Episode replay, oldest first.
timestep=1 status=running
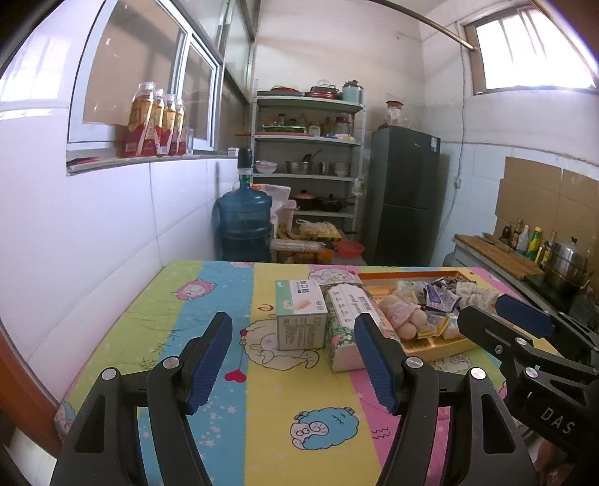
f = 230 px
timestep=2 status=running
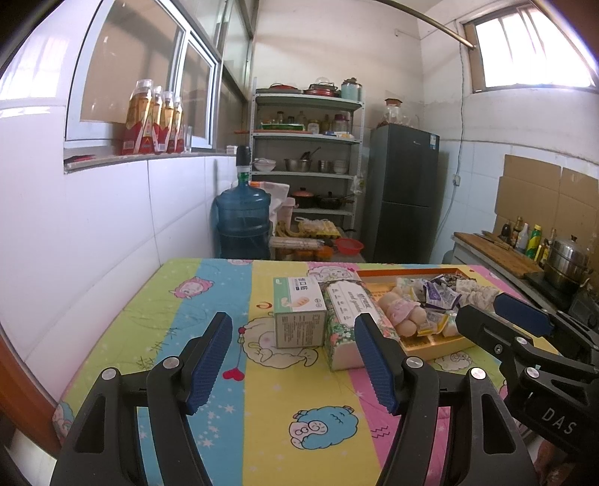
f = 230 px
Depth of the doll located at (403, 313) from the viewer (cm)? Approximately 30.3 cm.
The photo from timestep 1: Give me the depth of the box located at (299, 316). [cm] Somewhere near 28.4 cm.
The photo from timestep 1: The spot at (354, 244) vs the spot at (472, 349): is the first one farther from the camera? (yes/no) yes
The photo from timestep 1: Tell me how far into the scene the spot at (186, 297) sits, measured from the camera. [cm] I'd estimate 40.6 cm.
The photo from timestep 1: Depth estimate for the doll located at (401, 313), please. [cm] 31.4 cm, roughly.
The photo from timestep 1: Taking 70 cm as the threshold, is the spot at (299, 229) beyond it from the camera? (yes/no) yes
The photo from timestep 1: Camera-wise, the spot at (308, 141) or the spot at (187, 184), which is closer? The spot at (187, 184) is nearer.
